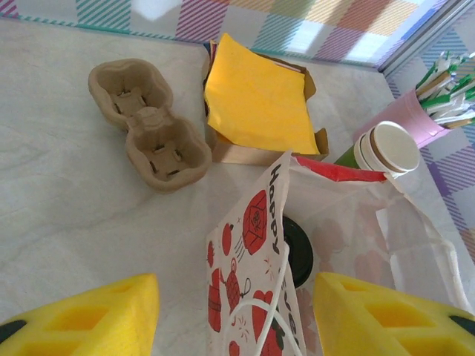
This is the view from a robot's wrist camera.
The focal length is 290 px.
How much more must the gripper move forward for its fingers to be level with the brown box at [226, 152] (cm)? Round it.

37

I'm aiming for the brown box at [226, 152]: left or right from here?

left

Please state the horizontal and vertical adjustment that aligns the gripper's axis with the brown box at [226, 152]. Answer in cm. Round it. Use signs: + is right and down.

-1, 9

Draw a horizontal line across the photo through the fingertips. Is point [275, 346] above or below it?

below

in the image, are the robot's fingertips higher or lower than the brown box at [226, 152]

lower

